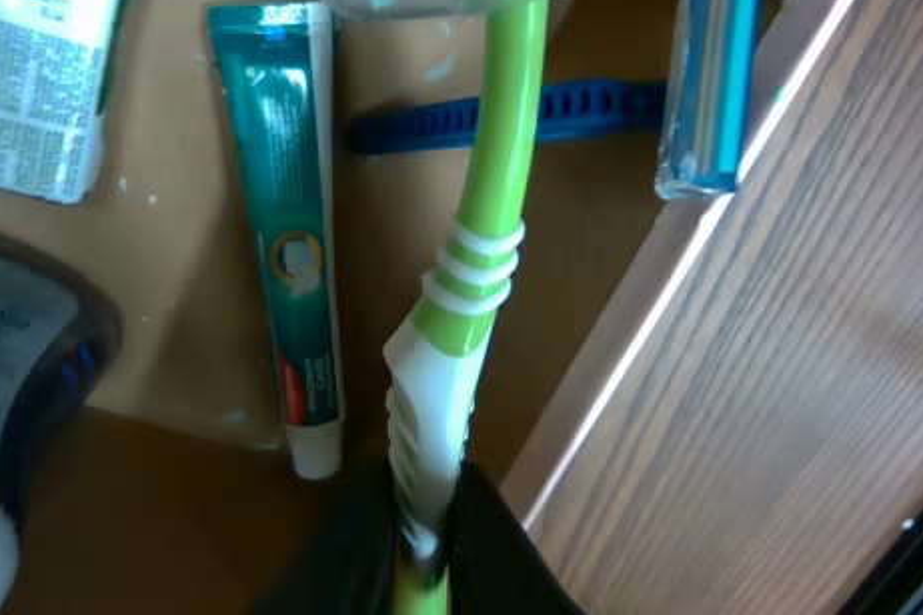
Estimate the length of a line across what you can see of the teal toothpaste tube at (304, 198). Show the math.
True size ≈ 12.0 cm
Edges: (268, 5), (344, 406)
Size in the image = √((344 - 268)² + (406 - 5)²) = 408 px
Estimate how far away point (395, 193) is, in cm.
20.7
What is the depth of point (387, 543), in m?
0.079
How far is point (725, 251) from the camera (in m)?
0.241
